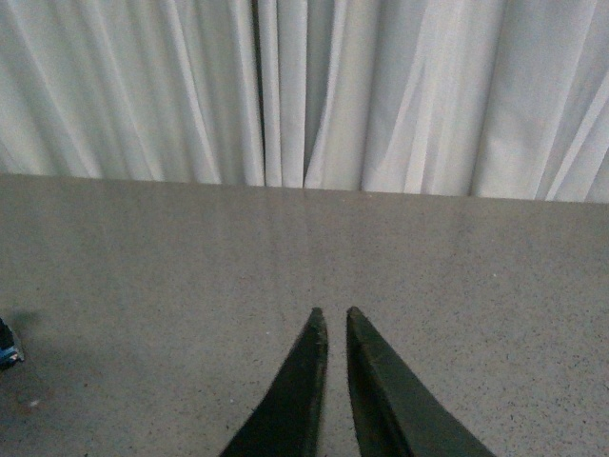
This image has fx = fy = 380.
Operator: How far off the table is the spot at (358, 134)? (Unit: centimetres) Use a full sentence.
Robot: The spot at (358, 134) is 9.8 centimeters above the table.
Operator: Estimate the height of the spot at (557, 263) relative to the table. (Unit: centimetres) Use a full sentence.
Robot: Measured up from the table, the spot at (557, 263) is at 0.0 centimeters.
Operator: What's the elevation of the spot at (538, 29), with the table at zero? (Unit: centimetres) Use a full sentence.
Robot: Measured up from the table, the spot at (538, 29) is at 24.8 centimeters.
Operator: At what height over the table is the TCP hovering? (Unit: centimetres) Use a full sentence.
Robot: The fingertips are 21.7 centimeters off the table.
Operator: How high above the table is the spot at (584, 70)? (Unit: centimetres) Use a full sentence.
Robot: Relative to the table, the height of the spot at (584, 70) is 20.2 centimeters.
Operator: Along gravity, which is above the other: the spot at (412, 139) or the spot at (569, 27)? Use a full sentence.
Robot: The one that's higher is the spot at (569, 27).
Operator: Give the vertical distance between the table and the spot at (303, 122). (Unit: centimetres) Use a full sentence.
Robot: The spot at (303, 122) is 12.3 centimeters above the table.
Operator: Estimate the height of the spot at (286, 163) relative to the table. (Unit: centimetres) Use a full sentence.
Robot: Measured up from the table, the spot at (286, 163) is at 4.9 centimeters.
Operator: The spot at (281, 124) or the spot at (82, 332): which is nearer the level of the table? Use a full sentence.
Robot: Of the spot at (281, 124) and the spot at (82, 332), the spot at (82, 332) is lower.
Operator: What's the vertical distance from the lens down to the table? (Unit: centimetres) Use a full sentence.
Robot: The lens's height over the table is 29.0 centimeters.
